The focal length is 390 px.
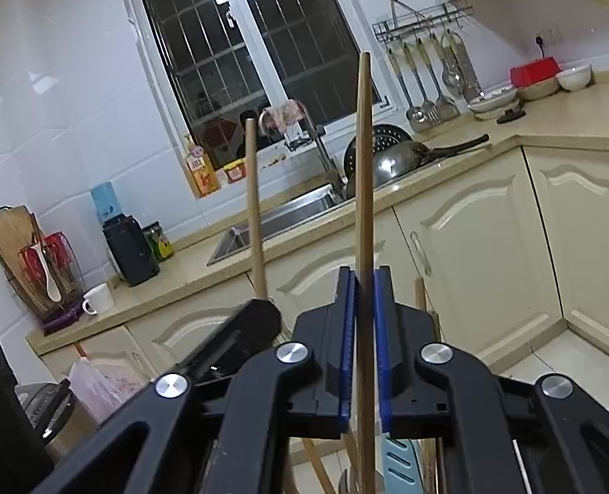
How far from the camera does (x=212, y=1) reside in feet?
4.659

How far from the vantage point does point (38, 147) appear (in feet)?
4.199

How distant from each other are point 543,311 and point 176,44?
1811 mm

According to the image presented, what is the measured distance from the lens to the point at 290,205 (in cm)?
142.1

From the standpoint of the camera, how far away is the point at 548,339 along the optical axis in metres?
1.187

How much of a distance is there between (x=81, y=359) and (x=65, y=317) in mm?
166

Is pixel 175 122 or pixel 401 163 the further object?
pixel 175 122

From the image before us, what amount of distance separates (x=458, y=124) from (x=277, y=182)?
0.782 meters

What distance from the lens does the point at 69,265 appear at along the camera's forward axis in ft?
4.264

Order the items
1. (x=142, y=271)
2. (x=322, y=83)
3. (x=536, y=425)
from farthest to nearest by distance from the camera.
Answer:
(x=322, y=83) → (x=142, y=271) → (x=536, y=425)

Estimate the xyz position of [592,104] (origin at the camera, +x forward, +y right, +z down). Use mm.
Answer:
(859, 849, -397)

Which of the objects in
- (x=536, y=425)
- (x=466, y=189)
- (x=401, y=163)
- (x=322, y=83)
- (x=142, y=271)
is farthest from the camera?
(x=322, y=83)

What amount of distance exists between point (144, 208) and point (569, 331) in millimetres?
1740

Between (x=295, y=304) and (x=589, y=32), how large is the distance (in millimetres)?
1414

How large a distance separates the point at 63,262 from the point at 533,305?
5.502 feet

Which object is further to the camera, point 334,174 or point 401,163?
point 334,174

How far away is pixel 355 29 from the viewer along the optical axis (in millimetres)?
1454

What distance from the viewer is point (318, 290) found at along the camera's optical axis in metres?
1.066

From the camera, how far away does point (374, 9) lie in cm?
137.0

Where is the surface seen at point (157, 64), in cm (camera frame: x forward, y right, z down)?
(147.5, -67.1, -75.6)

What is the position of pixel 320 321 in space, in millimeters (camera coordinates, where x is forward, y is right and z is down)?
(101, 4, 20)

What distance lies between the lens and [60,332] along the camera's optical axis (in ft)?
3.654

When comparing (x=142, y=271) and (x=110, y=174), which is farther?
(x=110, y=174)
